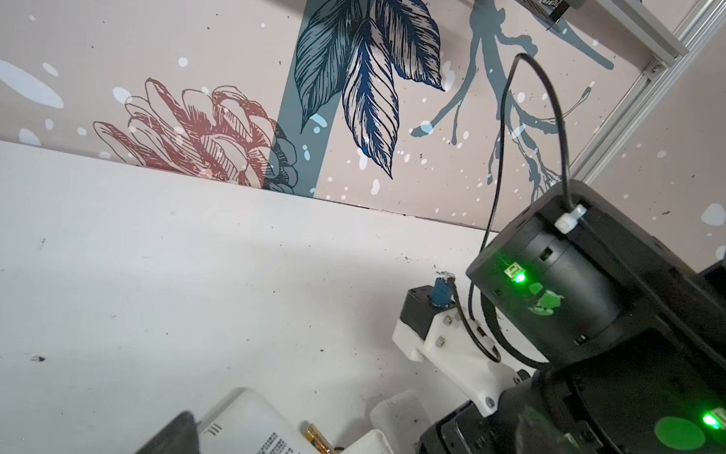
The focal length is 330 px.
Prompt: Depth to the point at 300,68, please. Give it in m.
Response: 0.463 m.

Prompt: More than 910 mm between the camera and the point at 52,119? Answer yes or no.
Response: No.

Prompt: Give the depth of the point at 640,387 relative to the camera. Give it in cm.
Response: 14.3 cm.

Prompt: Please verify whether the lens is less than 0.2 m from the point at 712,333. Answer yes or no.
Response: Yes.

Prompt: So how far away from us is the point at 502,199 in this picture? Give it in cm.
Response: 74.9 cm.

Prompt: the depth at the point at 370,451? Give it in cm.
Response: 26.1 cm.

